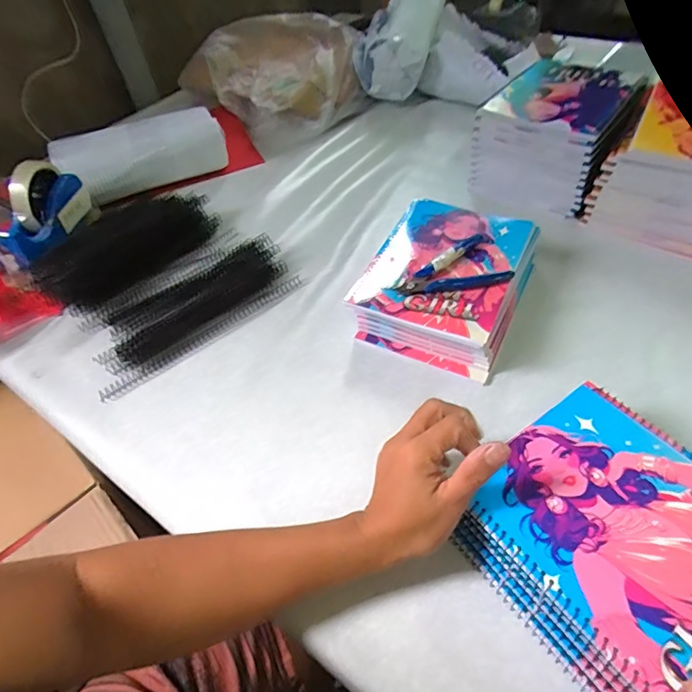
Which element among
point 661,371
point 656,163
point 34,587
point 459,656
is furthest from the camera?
point 656,163

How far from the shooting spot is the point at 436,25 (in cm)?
87.8

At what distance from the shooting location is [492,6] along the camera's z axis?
36.76 inches

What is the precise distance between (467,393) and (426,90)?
0.668 m

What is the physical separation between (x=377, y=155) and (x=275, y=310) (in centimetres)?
38.7

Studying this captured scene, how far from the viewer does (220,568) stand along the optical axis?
31.0cm

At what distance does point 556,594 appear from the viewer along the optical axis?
0.284 m

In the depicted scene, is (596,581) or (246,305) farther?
(246,305)

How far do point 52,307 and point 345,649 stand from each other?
503 mm

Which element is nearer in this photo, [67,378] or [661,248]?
[67,378]

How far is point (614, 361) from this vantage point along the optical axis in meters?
0.471

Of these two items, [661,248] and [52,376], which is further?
[661,248]

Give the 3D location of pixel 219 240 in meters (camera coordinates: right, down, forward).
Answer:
(-0.174, -0.145, 0.634)

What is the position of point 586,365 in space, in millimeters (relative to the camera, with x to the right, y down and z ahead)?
(245, 20, 469)

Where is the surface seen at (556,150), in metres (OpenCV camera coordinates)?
(0.258, -0.241, 0.566)

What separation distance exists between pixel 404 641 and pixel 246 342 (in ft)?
1.064

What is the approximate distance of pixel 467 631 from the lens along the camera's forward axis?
0.323 m

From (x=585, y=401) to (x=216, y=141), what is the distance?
25.70 inches

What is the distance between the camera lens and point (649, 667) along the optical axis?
10.11 inches

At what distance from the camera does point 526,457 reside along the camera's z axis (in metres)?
0.345

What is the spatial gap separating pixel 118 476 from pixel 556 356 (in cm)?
44.6

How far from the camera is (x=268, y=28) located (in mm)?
859

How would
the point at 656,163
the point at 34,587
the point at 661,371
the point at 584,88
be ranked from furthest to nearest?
the point at 584,88 > the point at 656,163 > the point at 661,371 > the point at 34,587
